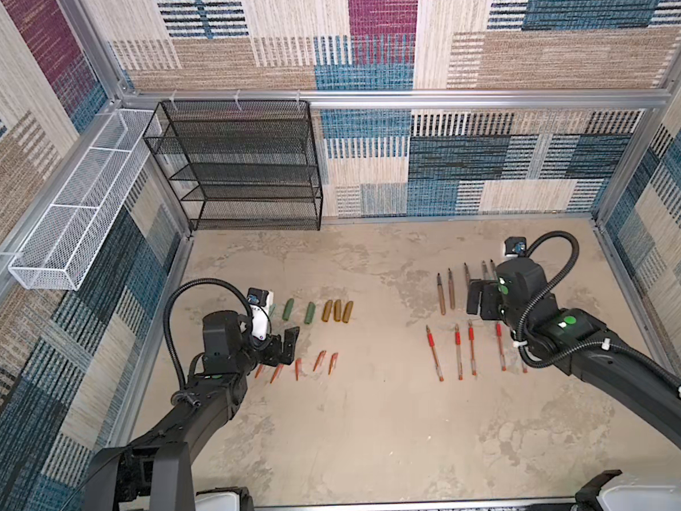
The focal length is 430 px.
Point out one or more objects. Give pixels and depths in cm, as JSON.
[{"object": "white wire mesh basket", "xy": [59, 250], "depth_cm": 71.9}, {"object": "black wire mesh shelf", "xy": [234, 165], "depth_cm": 111.3}]
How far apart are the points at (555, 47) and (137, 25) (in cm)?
83.5
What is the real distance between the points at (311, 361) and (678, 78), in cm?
99.3
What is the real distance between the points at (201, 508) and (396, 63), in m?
0.857
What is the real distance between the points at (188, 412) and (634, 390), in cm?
54.2
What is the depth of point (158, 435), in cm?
48.9
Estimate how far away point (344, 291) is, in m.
1.076
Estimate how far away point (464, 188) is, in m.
1.199
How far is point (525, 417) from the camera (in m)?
0.878
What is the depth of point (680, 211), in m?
0.943
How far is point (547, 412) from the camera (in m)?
0.886
